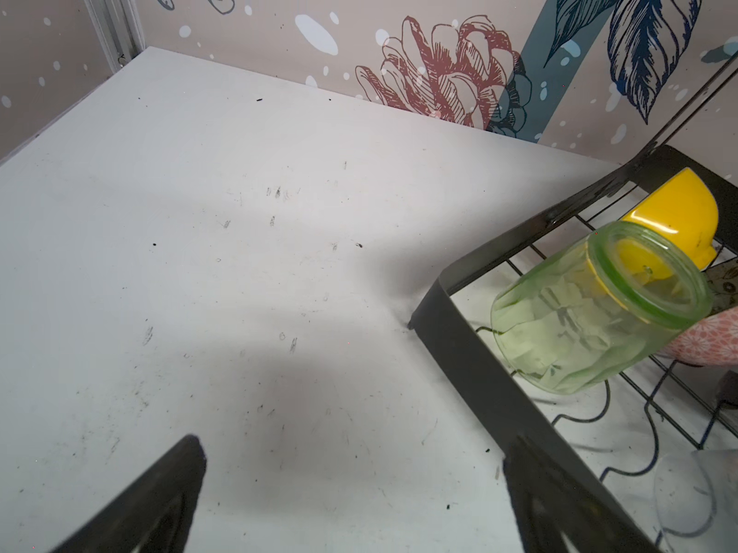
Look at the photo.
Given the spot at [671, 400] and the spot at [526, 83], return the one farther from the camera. The spot at [526, 83] sits farther back.
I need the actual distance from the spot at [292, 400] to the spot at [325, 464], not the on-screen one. It's about 1.6 inches.
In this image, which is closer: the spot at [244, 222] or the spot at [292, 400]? The spot at [292, 400] is closer to the camera.
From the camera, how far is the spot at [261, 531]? Looks like 6.6 inches.
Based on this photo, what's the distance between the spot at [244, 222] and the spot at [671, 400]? My estimate is 15.4 inches.
